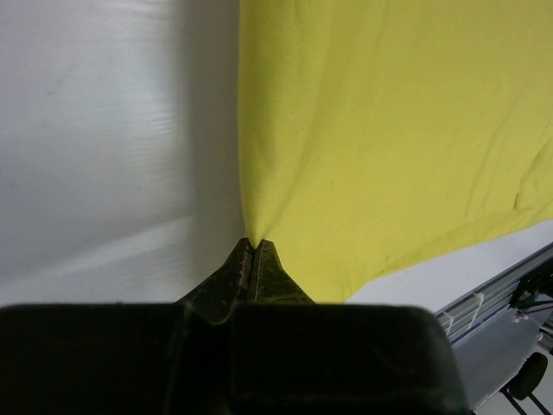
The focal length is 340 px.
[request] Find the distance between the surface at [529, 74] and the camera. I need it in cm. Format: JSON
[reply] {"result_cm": 26.3}
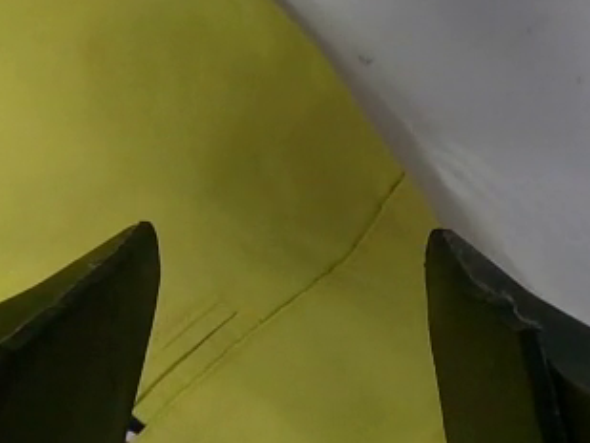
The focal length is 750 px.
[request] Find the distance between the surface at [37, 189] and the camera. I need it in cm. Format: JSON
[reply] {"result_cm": 20.3}
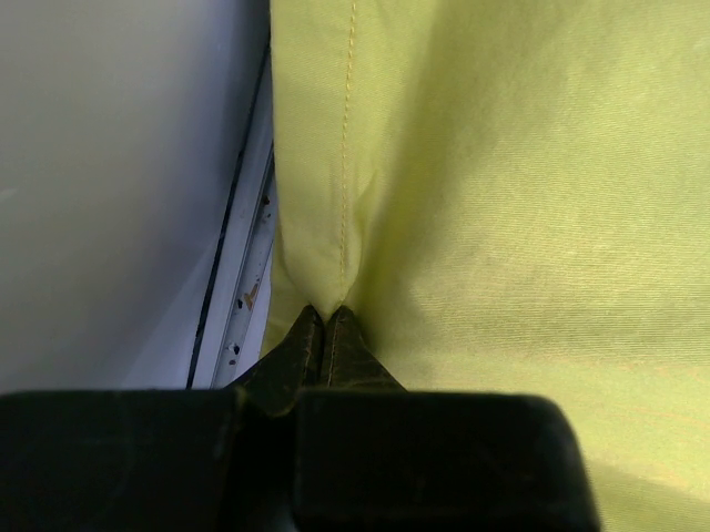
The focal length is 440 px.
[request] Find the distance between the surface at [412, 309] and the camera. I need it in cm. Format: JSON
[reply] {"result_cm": 13.7}
